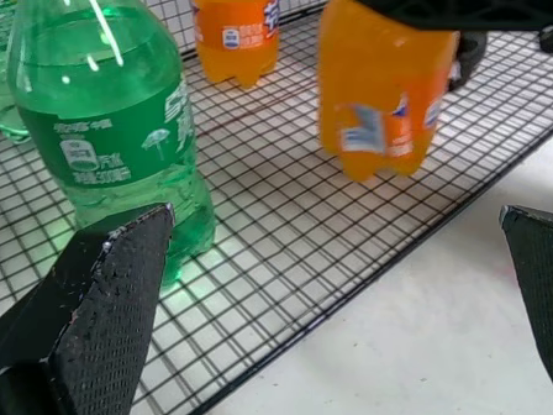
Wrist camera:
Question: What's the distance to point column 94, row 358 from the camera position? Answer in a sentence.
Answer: From where the picture was taken, point column 94, row 358 is about 67 millimeters away.

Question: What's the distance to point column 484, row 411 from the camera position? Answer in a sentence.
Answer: From where the picture was taken, point column 484, row 411 is about 184 millimeters away.

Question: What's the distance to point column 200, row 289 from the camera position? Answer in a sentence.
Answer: From where the picture was taken, point column 200, row 289 is about 236 millimeters away.

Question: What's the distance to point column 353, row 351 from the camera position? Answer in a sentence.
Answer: From where the picture was taken, point column 353, row 351 is about 206 millimeters away.

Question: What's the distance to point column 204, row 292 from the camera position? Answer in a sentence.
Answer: From where the picture was taken, point column 204, row 292 is about 234 millimeters away.

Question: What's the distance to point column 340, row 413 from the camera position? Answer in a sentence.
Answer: From where the picture was taken, point column 340, row 413 is about 188 millimeters away.

